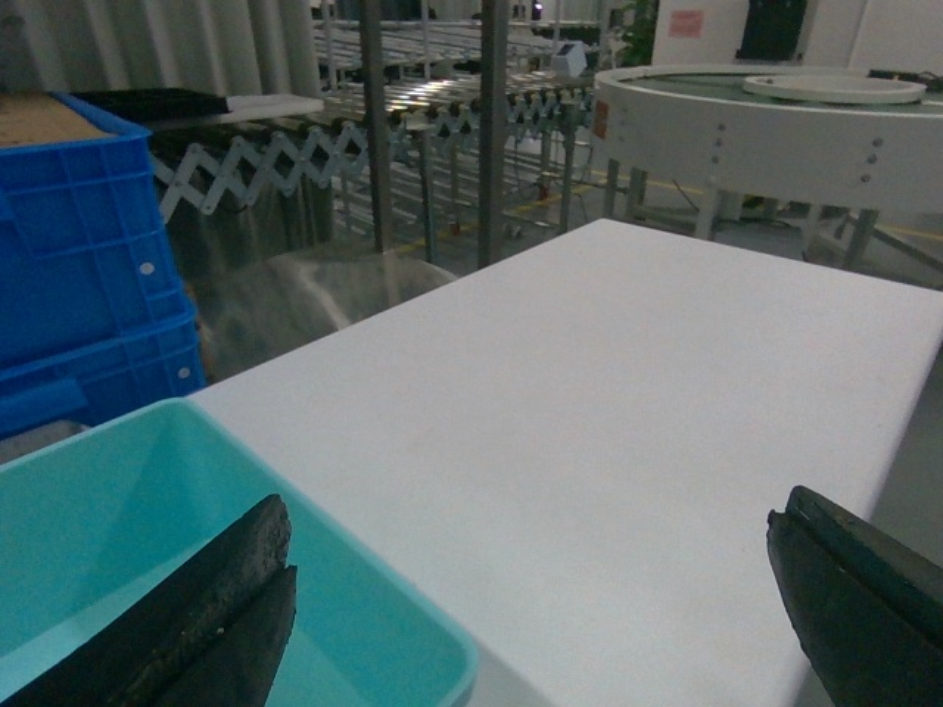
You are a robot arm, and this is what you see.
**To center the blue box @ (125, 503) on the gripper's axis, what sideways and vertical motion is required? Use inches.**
left 8.3 in; down 6.8 in

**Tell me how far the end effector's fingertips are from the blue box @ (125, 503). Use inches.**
13.0 in

